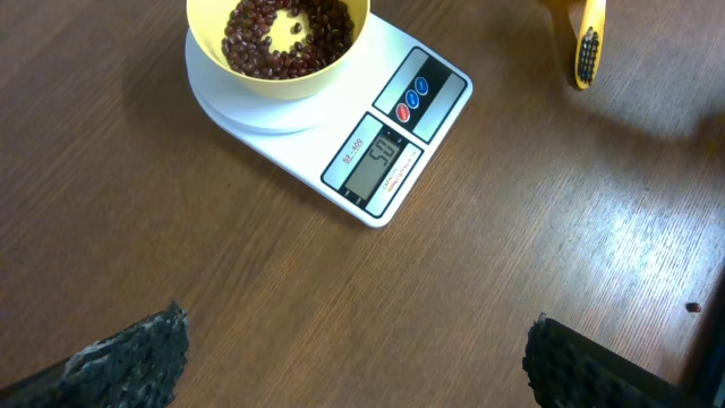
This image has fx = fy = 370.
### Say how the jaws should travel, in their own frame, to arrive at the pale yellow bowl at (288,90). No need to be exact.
Head 5 centimeters left, 3 centimeters up and 18 centimeters forward.

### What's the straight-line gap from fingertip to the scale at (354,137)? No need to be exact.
approx 21 centimeters

